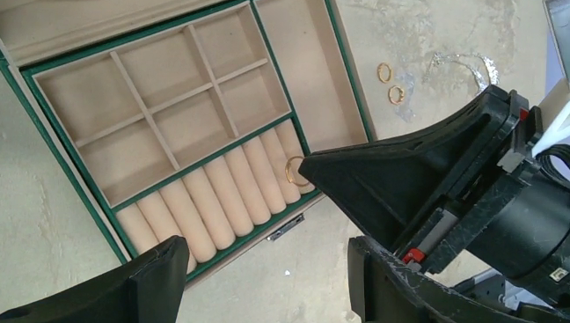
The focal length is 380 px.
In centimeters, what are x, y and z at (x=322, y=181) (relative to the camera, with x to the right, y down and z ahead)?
(2.4, 1.3, 24.2)

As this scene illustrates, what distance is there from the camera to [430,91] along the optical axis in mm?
465

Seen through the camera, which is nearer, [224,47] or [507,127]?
[507,127]

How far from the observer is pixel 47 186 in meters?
0.257

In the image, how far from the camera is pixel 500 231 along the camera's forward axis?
17.9 cm

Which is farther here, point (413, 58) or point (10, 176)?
point (413, 58)

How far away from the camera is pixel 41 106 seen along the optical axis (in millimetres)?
206

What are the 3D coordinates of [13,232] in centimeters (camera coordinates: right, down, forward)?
(-17.9, 4.7, 24.8)

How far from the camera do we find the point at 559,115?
15.4 centimetres

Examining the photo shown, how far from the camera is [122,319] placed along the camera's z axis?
0.285 ft

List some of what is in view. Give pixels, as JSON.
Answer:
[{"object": "glittery chain", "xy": [464, 61]}]

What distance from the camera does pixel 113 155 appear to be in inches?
9.44

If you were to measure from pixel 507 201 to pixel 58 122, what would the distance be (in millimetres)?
231

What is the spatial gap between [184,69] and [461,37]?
1.275ft

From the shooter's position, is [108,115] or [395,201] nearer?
[395,201]

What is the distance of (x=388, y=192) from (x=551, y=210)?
0.080m

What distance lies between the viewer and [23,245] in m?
0.251

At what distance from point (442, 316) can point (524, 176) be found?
112 millimetres
